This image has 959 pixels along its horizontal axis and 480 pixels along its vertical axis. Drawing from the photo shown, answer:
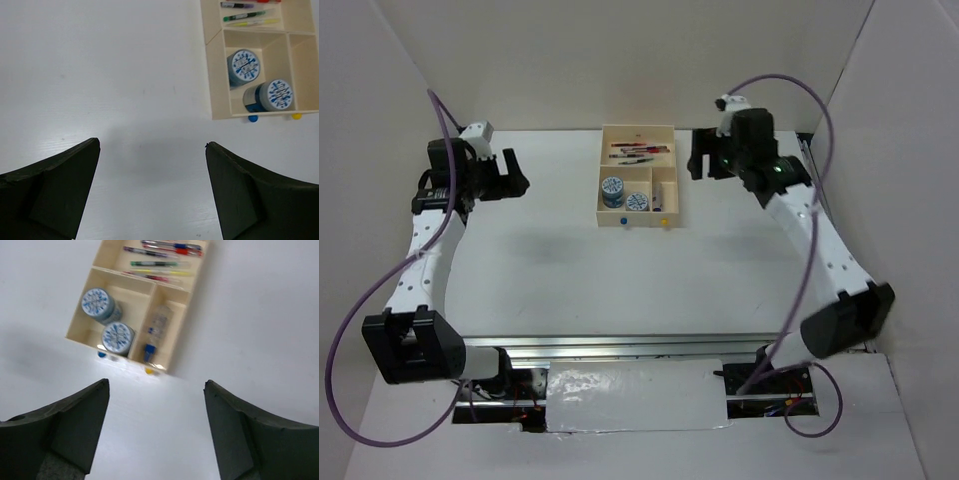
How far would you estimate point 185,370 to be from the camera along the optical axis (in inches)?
16.84

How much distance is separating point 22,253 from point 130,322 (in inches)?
14.91

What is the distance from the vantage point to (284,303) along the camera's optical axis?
1.368 feet

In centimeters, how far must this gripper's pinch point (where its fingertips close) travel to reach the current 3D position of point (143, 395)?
29.4

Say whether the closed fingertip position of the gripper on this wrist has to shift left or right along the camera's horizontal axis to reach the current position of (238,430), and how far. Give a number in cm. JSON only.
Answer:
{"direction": "right", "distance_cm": 3.7}

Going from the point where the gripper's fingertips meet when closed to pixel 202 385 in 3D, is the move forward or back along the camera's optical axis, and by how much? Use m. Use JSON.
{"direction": "forward", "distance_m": 0.270}

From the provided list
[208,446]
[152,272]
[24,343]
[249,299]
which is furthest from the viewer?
[24,343]

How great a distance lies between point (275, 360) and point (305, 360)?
0.057m

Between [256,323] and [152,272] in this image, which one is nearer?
[256,323]

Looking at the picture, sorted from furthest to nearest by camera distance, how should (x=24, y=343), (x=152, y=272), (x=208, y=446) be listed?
1. (x=24, y=343)
2. (x=152, y=272)
3. (x=208, y=446)

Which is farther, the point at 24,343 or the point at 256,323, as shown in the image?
the point at 24,343

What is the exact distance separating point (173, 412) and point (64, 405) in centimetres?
34.7

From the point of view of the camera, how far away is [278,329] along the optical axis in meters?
0.412

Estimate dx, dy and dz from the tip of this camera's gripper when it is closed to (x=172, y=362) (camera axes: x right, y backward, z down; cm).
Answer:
(2.4, -28.4, -1.0)

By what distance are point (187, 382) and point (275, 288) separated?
0.280m

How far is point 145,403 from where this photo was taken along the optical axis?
431 millimetres

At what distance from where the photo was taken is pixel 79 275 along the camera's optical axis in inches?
19.56

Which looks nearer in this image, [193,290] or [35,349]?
[193,290]

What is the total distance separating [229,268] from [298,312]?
176 millimetres

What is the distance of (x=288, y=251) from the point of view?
430mm

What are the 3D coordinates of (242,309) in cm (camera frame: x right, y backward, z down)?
(17.4, -42.8, -10.8)

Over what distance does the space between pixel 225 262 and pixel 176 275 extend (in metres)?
0.117

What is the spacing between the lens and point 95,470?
42.7 centimetres

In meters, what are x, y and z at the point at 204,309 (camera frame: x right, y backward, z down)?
(0.092, -0.440, -0.111)

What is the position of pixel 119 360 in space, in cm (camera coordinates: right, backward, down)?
(-10.3, -45.2, 0.4)

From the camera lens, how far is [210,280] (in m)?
0.447

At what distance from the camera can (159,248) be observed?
46.9 centimetres
